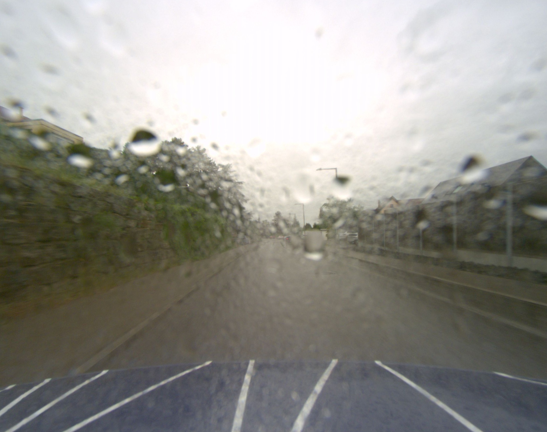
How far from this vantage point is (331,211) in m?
59.0

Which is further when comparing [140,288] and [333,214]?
[333,214]

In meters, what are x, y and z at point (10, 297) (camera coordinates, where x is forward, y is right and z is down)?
(3.95, -4.83, 1.48)

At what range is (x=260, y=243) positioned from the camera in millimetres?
43947

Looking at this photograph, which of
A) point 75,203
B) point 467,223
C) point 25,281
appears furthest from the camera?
point 467,223

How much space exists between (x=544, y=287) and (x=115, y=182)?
15993mm

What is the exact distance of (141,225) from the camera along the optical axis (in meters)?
10.1

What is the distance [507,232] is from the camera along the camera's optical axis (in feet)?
30.5

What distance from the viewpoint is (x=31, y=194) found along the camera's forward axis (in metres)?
5.24

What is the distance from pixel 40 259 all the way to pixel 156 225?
6.57 m

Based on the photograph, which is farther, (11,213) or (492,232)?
(492,232)

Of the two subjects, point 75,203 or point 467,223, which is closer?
point 75,203

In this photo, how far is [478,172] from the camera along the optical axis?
1464 inches

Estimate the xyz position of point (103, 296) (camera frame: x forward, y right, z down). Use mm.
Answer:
(5890, -4500, 2095)

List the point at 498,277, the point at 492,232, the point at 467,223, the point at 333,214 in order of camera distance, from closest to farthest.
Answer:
the point at 498,277 < the point at 492,232 < the point at 467,223 < the point at 333,214

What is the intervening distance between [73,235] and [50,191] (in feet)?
4.10

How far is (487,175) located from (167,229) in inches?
1565

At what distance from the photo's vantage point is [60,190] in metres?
6.31

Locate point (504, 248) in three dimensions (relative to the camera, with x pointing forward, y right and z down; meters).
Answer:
(9.38, 8.08, 1.20)

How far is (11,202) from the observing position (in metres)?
4.68

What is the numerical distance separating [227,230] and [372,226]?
16018 millimetres

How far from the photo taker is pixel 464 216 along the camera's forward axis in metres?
11.2

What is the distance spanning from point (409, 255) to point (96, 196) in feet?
52.0
